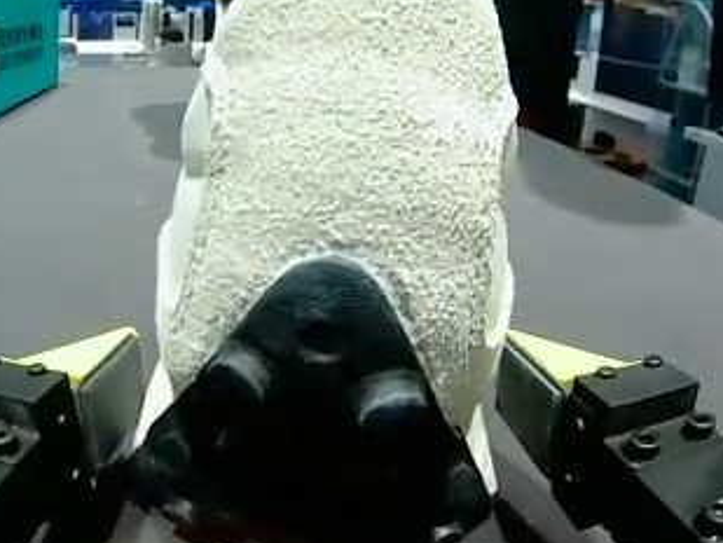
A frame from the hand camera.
What is the depth value of point (480, 181)? Reply in plain English.
Answer:
In camera coordinates, point (480, 181) has a depth of 64 millimeters.
Estimate how far from the lens point (244, 275) is. Reply in plain English.
Answer:
In camera coordinates, point (244, 275) has a depth of 63 millimeters.
From this vantage point, how far off is point (214, 97)? Reply in plain English.
Answer:
The distance from the camera to point (214, 97) comes out to 63 millimeters.
Camera distance of point (92, 90)? Reply in plain English.
Answer:
In camera coordinates, point (92, 90) has a depth of 563 millimeters.
Give the range difference of point (225, 532) relative to point (391, 85). Reply in plain English.
Answer:
Behind point (391, 85), at a greater camera distance, sits point (225, 532), by 30 millimeters.
how far is it point (214, 97) to point (480, 181)
Reply in plain English.
Answer:
The actual distance between point (214, 97) and point (480, 181) is close to 38 millimeters.
